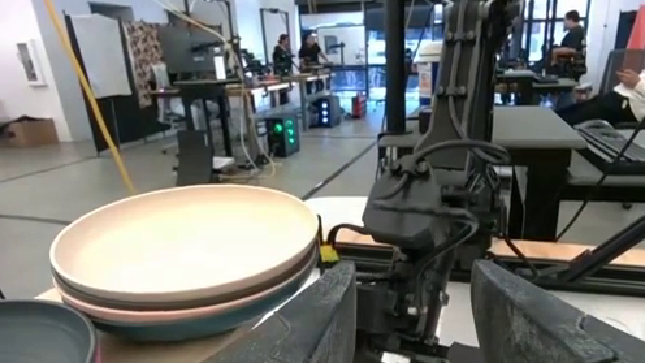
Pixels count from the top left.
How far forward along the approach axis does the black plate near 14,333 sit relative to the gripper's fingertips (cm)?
It's 13.0 cm.
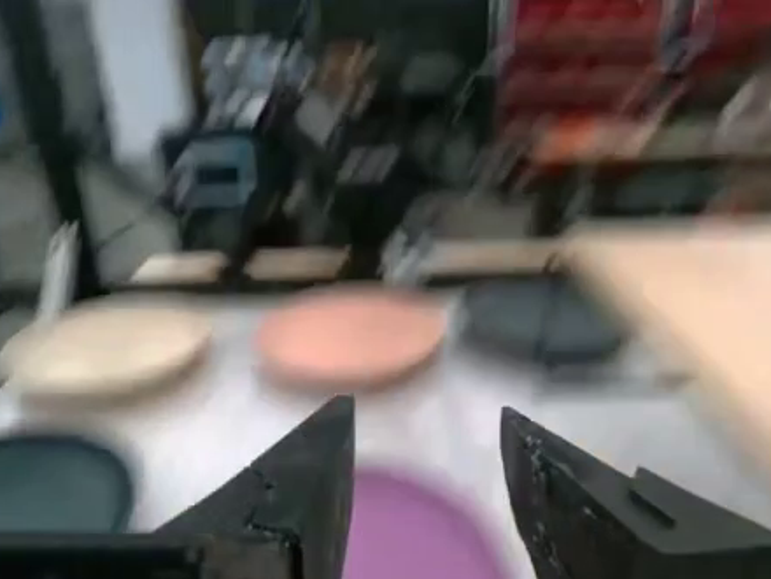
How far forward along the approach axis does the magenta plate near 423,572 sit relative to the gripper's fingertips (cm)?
It's 15.3 cm.
